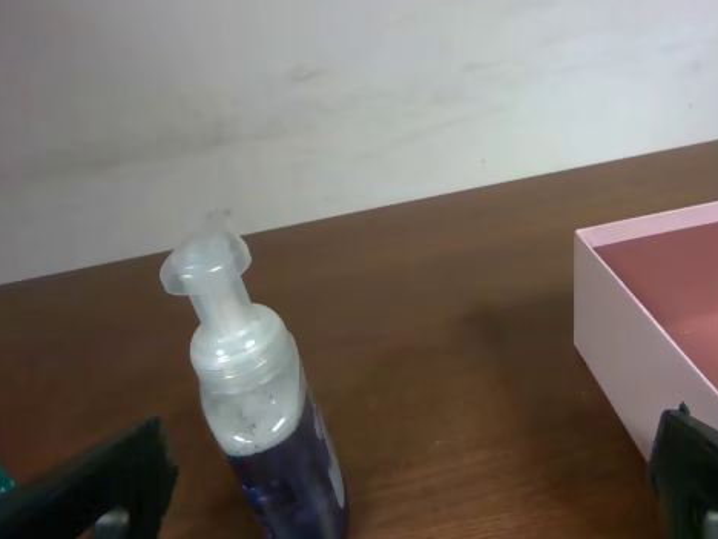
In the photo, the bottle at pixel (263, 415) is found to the left of the gripper.
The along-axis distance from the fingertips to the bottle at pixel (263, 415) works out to 8.4 cm.
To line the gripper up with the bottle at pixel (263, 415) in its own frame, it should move 6.2 cm left and 7.3 cm down.
